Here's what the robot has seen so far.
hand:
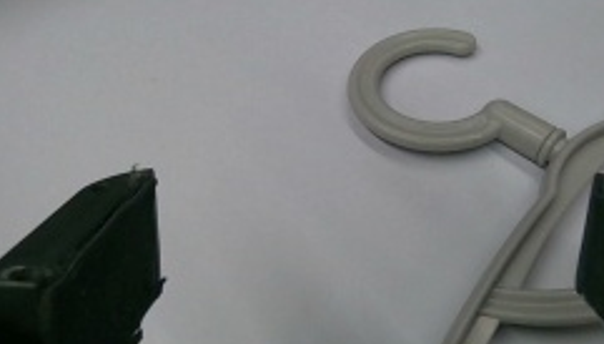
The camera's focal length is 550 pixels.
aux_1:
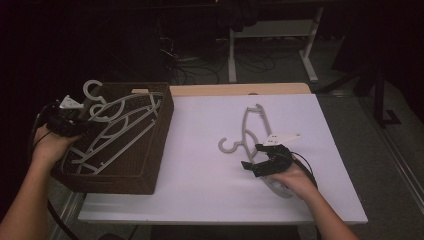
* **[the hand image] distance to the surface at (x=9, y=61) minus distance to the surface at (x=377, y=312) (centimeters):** 9.7
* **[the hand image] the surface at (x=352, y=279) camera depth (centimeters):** 16.6
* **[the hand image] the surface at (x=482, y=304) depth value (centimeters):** 14.9
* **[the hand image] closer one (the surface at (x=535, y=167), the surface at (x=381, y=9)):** surface at (x=535, y=167)
